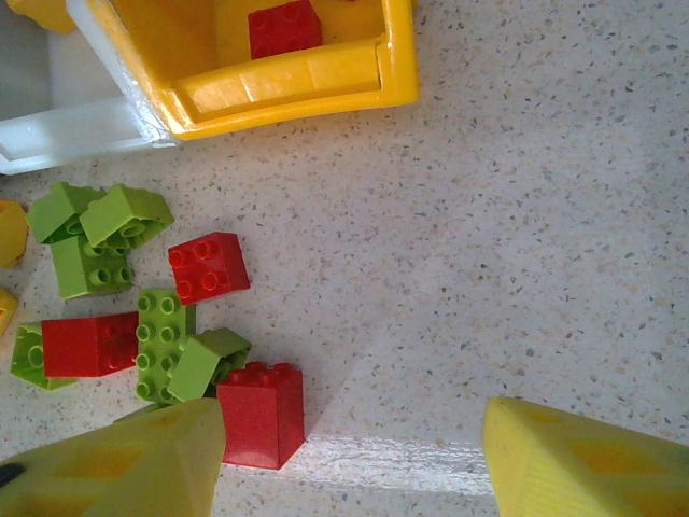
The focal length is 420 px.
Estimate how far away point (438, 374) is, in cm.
20.2
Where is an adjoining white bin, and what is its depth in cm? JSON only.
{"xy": [66, 112], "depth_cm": 20.7}
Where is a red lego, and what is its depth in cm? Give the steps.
Location: (262, 399)
Opposite edges: (259, 362), (262, 466)
Size in pixels = √((262 - 259)² + (466 - 362)²) = 104 px
True size ≈ 4.9 cm
Distance = focal length · true size / size in pixels = 420 · 4.9 / 104 = 19.8 cm
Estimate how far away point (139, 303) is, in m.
0.234
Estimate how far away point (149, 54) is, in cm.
17.9
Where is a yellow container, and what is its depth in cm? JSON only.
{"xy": [185, 53], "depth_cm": 20.5}
